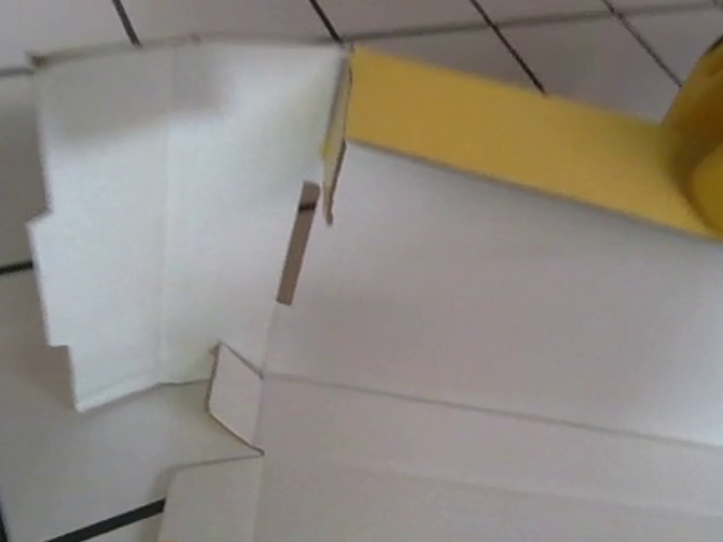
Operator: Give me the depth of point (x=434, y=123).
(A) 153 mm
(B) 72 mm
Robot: A
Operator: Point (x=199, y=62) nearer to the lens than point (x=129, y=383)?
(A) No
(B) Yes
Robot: B
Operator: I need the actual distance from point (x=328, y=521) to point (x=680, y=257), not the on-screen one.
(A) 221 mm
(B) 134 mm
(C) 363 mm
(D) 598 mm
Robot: B
